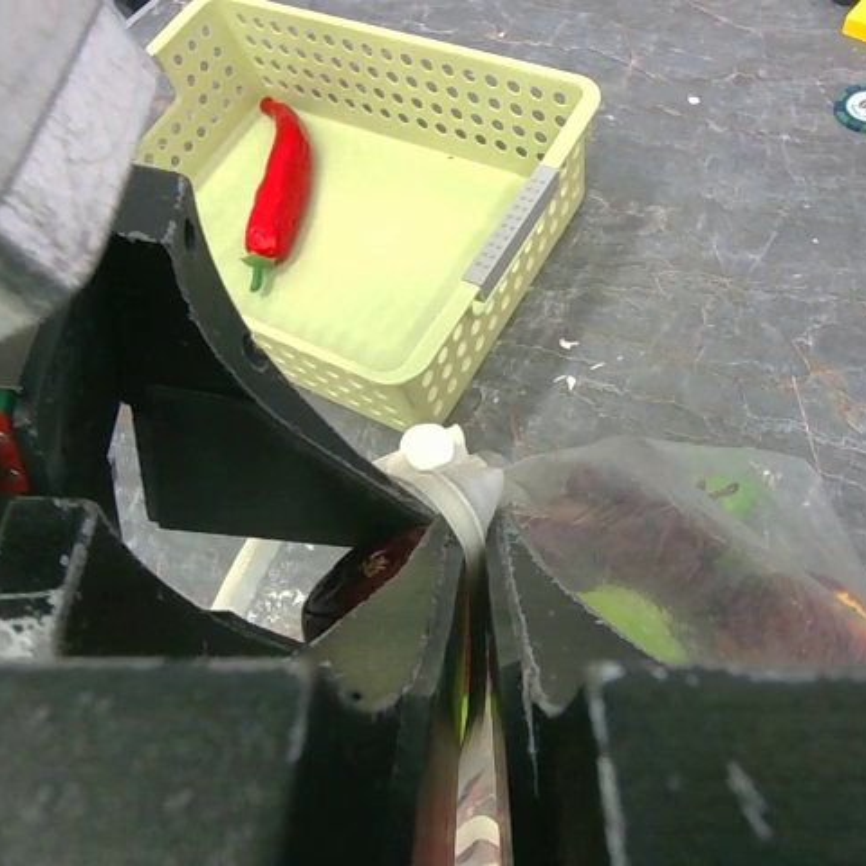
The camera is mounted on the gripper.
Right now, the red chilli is 406 millimeters from the gripper tips.
